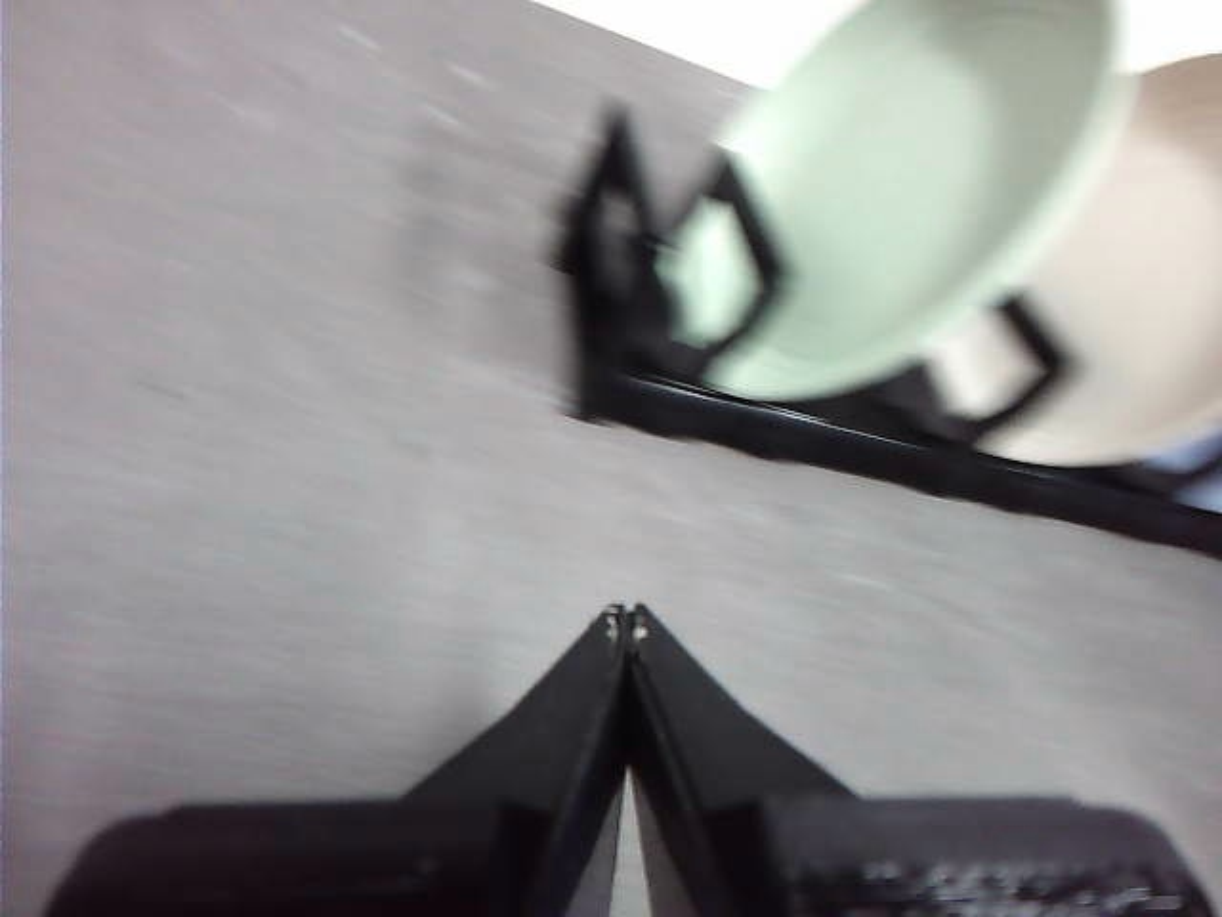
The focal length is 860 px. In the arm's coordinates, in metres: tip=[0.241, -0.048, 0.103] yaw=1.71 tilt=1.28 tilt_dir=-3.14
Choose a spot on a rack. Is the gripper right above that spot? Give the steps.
Rack: pixel (631, 306)
Where the gripper would land: (443, 900)
Gap right in the picture ≈ 0.018 m
Gap up in the picture ≈ 0.178 m
Picture right, in the arm's axes = (cos(yaw), sin(yaw)) = (cos(1.71), sin(1.71)) = (-0.139, 0.990)
Picture up, in the arm's axes = (-sin(yaw), cos(yaw)) = (-0.990, -0.139)
Move = gap right × picture right + gap up × picture up = 0.018 × (-0.139, 0.990) + 0.178 × (-0.990, -0.139) = (-0.179, -0.007) m
New position = tip + move = (0.241, -0.048) + (-0.179, -0.007) = (0.062, -0.055) m
Length of the move = √((-0.179)² + (-0.007)²) = 0.179 m
Lined up (within 0.02 m)? 0.179 ≥ 0.02, so no
